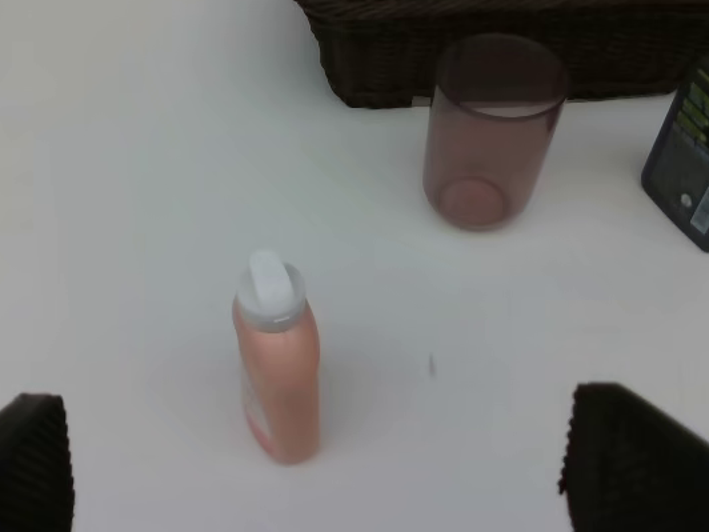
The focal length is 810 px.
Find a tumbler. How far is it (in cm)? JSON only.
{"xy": [492, 131], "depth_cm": 40.4}
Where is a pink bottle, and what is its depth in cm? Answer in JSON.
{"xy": [277, 356], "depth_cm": 31.8}
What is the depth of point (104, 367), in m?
0.419
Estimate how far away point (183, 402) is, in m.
0.406
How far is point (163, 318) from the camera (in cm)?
43.8
